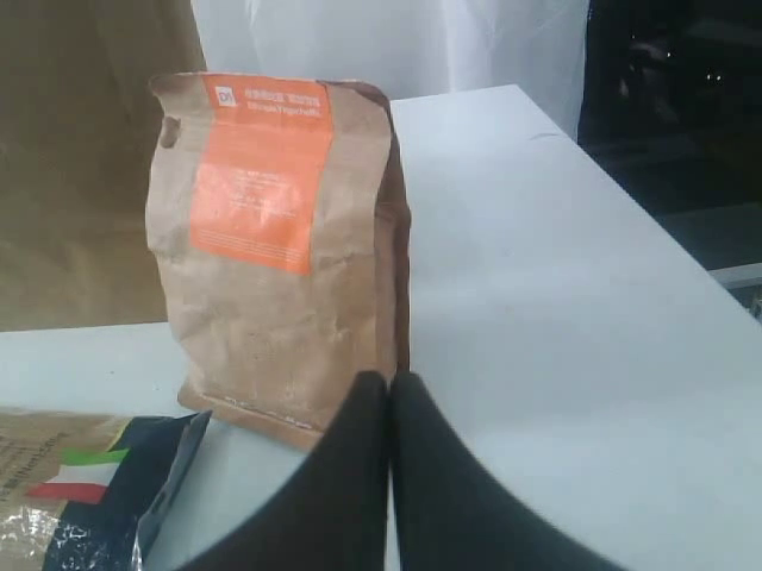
Operator: Give me the signed offset of the long dark-blue spaghetti packet from the camera along each of the axes x right, y down, z forward, in centimeters.
Robot: (-14.5, 11.2, 29.8)
